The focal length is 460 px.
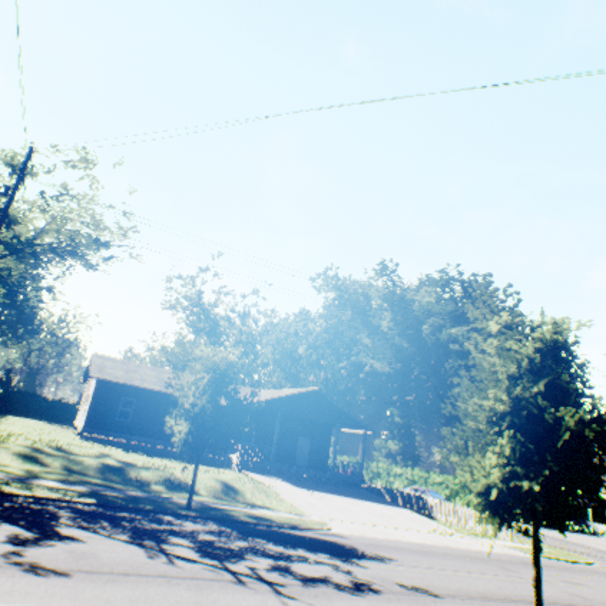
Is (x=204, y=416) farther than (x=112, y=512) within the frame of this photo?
Yes

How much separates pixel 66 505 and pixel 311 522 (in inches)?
401

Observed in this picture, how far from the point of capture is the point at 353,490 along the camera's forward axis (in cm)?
3391

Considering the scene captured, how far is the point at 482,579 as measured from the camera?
16.2 m

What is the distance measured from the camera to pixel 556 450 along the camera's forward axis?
38.2 ft

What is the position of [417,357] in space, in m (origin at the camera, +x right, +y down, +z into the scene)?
(19.38, 9.20, 82.26)

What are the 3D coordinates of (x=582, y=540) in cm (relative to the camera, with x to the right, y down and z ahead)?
(2124, 1815, 3885)

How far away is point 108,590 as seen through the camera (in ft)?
27.1

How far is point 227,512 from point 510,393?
41.0 feet

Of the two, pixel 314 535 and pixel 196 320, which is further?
pixel 196 320

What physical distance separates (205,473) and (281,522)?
7873 millimetres

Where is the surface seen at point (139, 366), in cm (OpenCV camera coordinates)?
(-1393, 530, 3818)

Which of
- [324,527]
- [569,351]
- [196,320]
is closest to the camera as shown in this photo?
[569,351]

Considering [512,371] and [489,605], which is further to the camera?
[489,605]

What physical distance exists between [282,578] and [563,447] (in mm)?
7087

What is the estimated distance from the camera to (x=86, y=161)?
18.0m

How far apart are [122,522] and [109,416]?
21.1 meters

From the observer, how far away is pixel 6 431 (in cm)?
2599

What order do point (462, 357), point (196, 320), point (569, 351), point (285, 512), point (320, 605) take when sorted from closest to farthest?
point (320, 605)
point (569, 351)
point (285, 512)
point (196, 320)
point (462, 357)

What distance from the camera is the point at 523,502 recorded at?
33.6 feet

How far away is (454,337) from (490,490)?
219ft

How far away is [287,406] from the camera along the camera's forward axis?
112 feet

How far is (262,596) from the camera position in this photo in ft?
32.0
